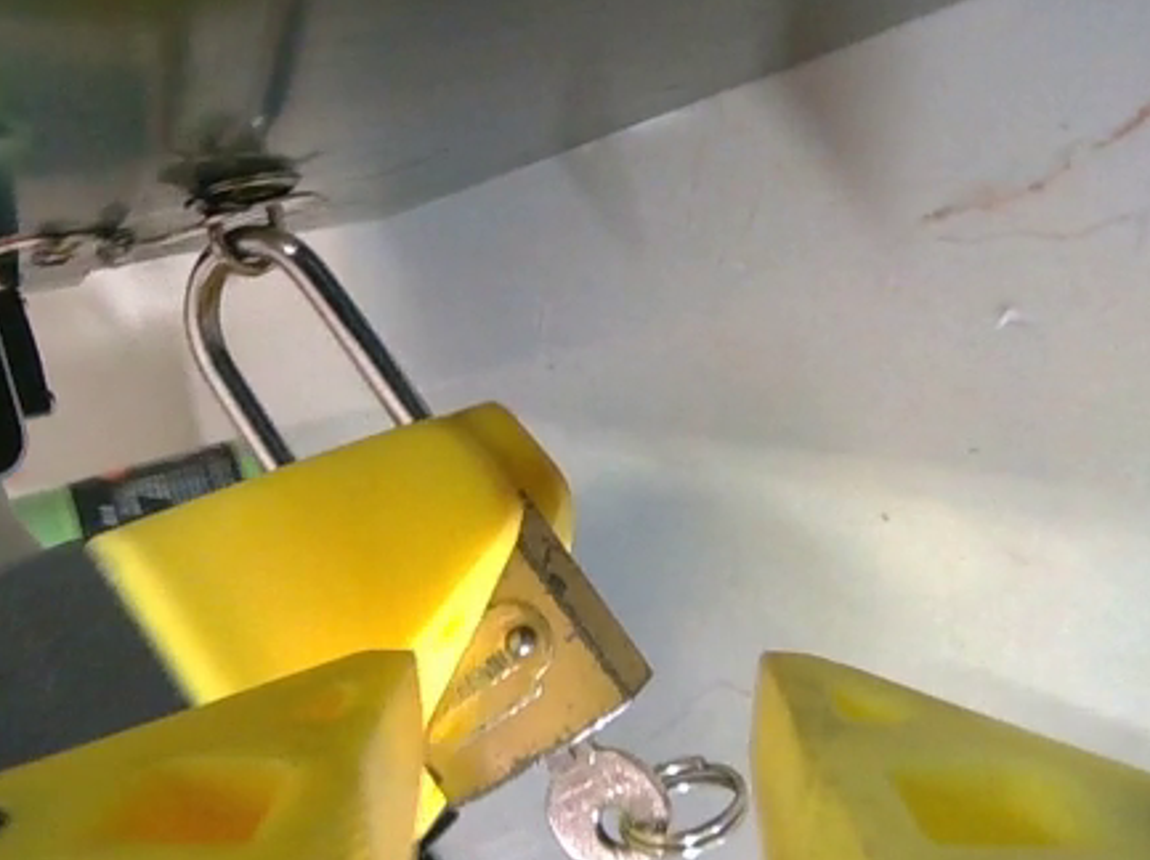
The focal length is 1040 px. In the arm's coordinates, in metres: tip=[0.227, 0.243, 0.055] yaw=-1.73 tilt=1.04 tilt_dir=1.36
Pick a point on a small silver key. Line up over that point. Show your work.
Small silver key: at (596, 781)
Where the gripper would land: (943, 551)
Offset right in the picture ~ -0.010 m
Offset up in the picture ~ -0.023 m
Picture right, in the arm's axes = (cos(yaw), sin(yaw)) = (cos(-1.73), sin(-1.73)) = (-0.159, -0.987)
Picture up, in the arm's axes = (-sin(yaw), cos(yaw)) = (0.987, -0.159)
Move = offset right * picture right + offset up * picture up = -0.010 * (-0.159, -0.987) + (-0.023) * (0.987, -0.159) = (-0.021, 0.014) m
Target = tip + move = (0.227, 0.243) + (-0.021, 0.014) = (0.206, 0.257) m
Length of the move = sqrt((-0.021)**2 + 0.014**2) = 0.025 m
Lined up before moving (within 0.02 m)? 0.025 >= 0.02, so no
